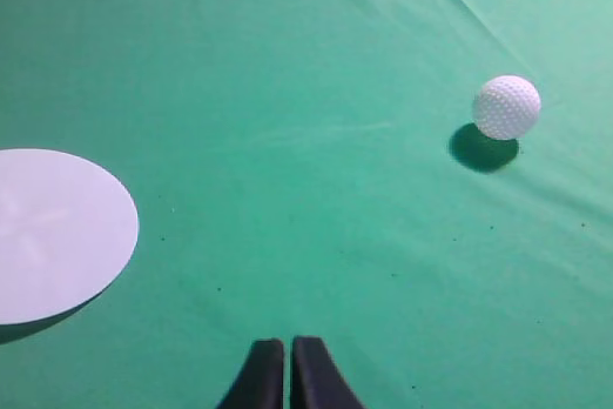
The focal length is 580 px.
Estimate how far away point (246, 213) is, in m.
0.329
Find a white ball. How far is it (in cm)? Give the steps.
Location: (509, 102)
Endpoints: (507, 75), (507, 139)
Apparent size = 139 − 75 = 64 px
Real size ≈ 3.8 cm
Distance from the camera = focal length × real size / apparent size = 580 × 3.8 / 64 = 34.4 cm
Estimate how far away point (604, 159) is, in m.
0.371
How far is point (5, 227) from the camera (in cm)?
30.3
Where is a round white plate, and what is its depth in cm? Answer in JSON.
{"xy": [20, 233], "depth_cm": 30.2}
